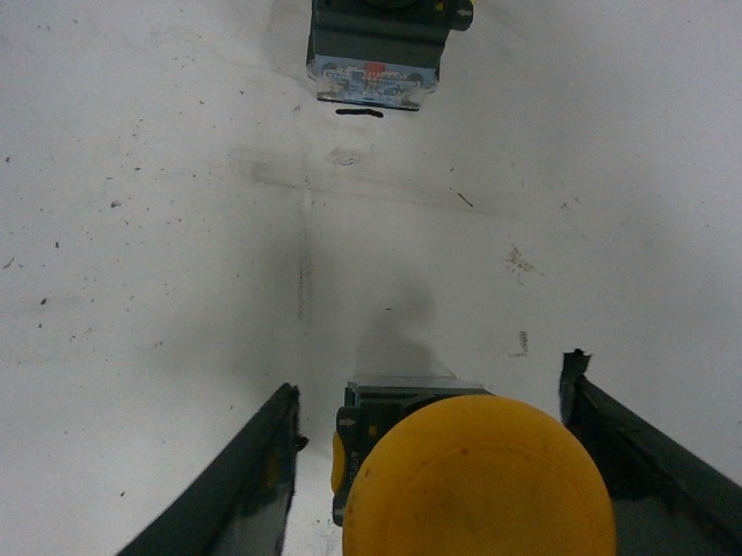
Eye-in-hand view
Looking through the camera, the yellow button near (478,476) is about 0.06 m away.
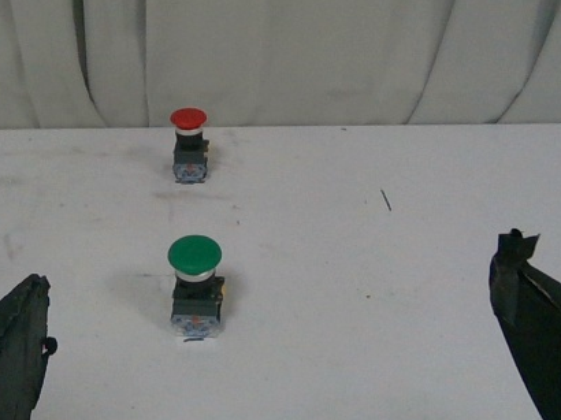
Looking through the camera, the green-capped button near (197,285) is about 0.39 m away.
